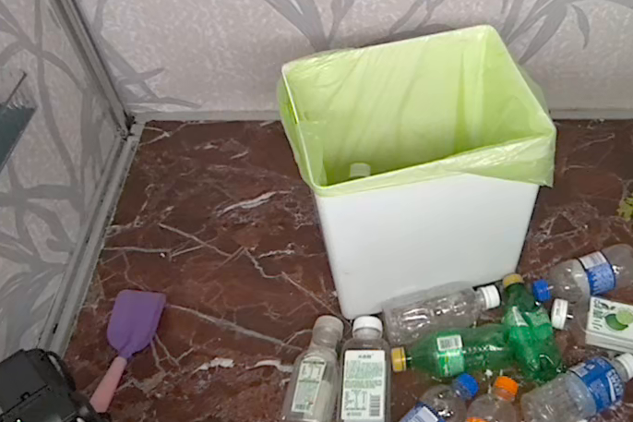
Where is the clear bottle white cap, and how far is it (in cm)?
(421, 312), 93.3 cm
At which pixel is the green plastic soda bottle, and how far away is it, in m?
(448, 352), 0.888 m
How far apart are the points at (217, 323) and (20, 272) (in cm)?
29.4
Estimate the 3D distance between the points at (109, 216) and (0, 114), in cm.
41.0
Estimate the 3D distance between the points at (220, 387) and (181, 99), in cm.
57.0
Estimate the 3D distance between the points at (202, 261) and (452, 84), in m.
0.471
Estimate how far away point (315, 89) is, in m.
0.892
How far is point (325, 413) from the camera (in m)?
0.866
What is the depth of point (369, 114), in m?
0.964
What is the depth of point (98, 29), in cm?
112.5
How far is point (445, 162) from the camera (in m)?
0.758
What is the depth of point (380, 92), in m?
0.942
